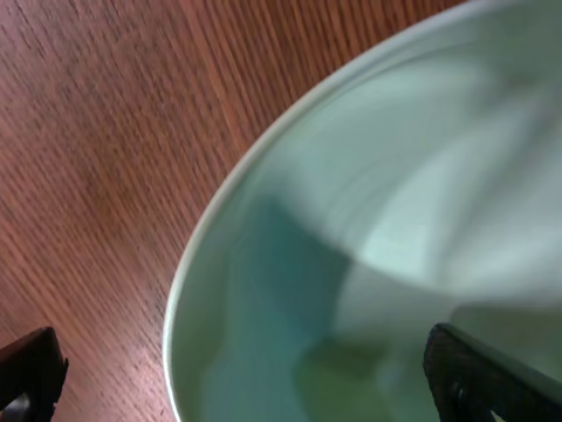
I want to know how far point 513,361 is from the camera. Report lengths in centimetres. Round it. 8 cm
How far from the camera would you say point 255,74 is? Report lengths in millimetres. 91 mm
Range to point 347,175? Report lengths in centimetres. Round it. 10 cm
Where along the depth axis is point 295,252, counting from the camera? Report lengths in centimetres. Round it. 11 cm
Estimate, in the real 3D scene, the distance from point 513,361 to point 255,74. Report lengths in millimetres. 81 mm
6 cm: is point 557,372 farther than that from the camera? yes
